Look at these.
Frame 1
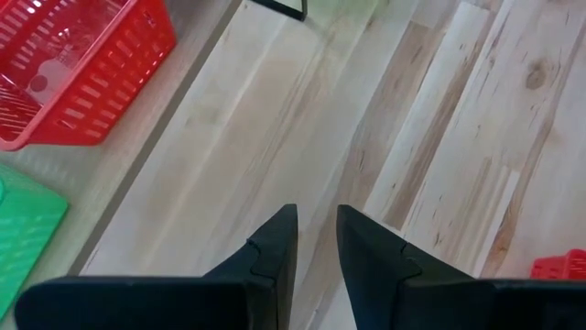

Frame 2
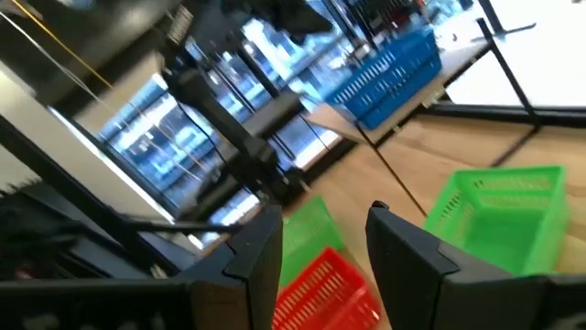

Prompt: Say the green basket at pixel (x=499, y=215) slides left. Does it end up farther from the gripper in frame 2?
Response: no

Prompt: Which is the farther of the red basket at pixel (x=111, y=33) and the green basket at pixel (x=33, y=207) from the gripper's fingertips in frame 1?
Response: the green basket

